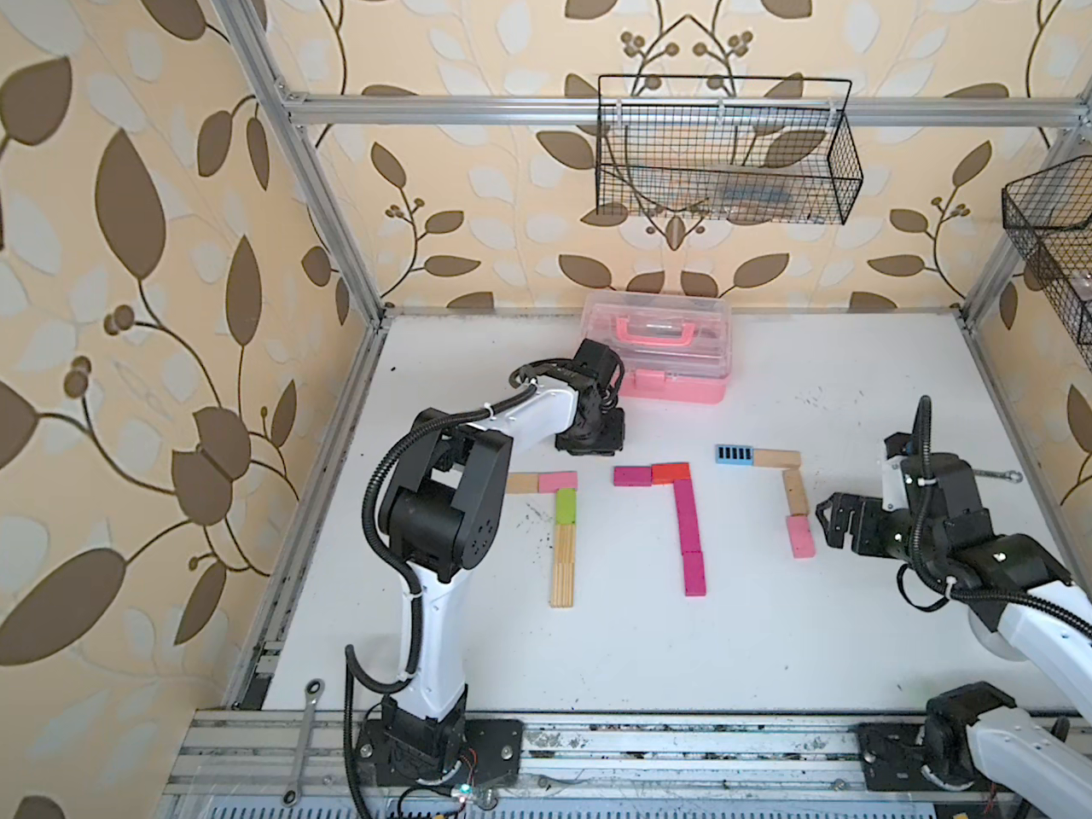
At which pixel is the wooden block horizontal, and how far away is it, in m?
(788, 458), 1.015 m
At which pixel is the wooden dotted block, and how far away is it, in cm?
(798, 490), 98.1 cm
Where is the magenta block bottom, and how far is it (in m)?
(695, 578), 0.890 m
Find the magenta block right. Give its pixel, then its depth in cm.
(688, 534), 92.9 cm
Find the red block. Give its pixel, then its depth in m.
(661, 473), 0.991 m
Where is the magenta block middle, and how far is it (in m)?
(686, 503), 0.971 m
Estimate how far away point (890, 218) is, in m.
1.099
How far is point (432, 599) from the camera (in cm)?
58.0
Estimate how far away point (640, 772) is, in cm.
74.6
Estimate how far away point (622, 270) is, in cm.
119.2
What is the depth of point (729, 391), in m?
1.107
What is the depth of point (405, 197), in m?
1.072
